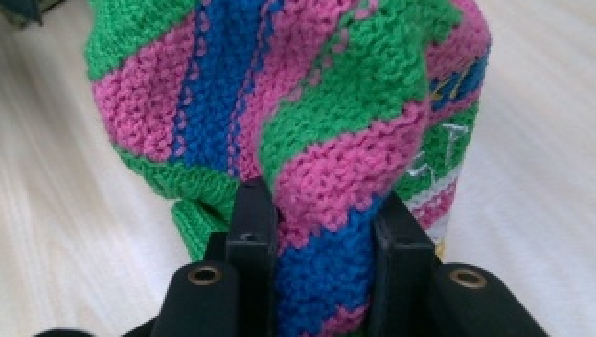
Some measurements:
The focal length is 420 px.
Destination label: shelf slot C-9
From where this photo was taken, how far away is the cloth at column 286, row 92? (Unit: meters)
0.09
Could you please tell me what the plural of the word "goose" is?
The plural of "goose" is "geese".
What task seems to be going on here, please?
The gripper seems to be picking up or holding a soft knitted item.
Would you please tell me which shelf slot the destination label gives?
The label gives shelf slot C-9.
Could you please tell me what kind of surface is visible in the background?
A pale, wood-look surface
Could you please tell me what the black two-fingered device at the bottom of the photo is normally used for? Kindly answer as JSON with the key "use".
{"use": "grasping and holding objects"}
